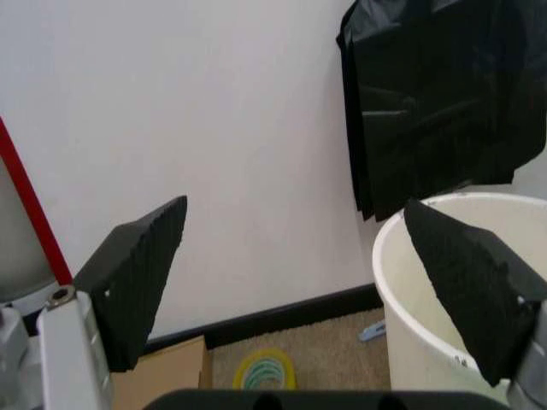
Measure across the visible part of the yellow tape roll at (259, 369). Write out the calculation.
Real span ≈ 11.4 cm
Opposite edges: (238, 369), (293, 369)
Apparent span = 293 - 238 = 55 px
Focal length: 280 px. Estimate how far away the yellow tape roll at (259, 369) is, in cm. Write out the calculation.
Depth = focal length * real span / apparent span = 280 * 11.4 / 55 = 58.0 cm
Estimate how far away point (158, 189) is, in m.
0.550
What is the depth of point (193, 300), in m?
0.635
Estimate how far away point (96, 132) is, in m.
0.511
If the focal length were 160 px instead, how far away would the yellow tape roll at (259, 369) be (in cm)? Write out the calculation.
Depth = focal length * real span / apparent span = 160 * 11.4 / 55 = 33.2 cm
